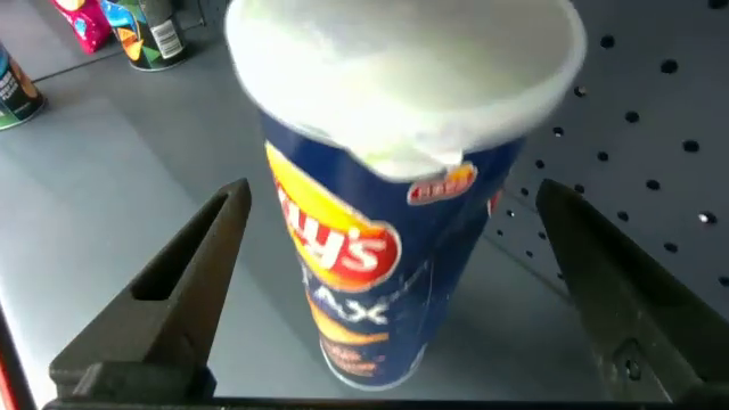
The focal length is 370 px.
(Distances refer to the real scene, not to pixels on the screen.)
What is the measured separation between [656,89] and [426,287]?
0.488 feet

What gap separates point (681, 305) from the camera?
7.6 centimetres

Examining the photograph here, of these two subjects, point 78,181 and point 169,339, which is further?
point 78,181

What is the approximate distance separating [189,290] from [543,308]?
0.808 feet

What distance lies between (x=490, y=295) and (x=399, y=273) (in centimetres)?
19.0

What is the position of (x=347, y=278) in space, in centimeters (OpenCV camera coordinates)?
(-0.4, 2.0, 10.2)

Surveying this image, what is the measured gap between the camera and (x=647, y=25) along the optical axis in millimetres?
158

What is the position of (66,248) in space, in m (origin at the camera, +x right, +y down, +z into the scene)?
(-0.222, 0.032, 0.279)

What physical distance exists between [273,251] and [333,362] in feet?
0.345

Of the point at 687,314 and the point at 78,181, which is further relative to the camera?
the point at 78,181

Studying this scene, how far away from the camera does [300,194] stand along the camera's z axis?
82 millimetres

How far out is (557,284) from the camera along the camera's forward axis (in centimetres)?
26.3

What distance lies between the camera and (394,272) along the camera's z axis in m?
0.096

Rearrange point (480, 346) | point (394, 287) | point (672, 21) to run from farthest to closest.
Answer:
point (480, 346) → point (672, 21) → point (394, 287)

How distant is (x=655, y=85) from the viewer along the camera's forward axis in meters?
0.167

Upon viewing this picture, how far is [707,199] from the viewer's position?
0.174 m

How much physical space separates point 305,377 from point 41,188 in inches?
11.00

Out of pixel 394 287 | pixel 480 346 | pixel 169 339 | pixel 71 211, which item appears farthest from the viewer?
pixel 71 211

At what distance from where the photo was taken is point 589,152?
202 mm

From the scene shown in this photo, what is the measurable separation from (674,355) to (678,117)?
147 mm

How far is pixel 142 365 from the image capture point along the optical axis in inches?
2.54

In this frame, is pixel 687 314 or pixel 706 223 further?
pixel 706 223

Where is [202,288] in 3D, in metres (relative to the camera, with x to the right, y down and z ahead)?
(-0.038, 0.019, 0.087)
